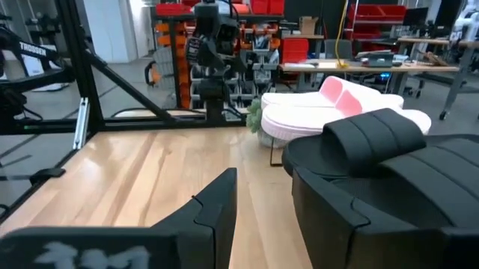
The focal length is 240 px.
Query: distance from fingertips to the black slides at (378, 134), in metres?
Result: 0.176
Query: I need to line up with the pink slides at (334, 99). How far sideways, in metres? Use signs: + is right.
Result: +0.154
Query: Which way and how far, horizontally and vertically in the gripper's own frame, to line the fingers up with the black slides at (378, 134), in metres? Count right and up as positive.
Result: [+0.124, -0.026]
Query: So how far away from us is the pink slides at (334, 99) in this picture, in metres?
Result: 0.419
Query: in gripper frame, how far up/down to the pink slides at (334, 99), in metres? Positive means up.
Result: -0.032
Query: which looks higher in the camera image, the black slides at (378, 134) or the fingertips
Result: the black slides at (378, 134)
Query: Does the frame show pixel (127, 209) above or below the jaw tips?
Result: below
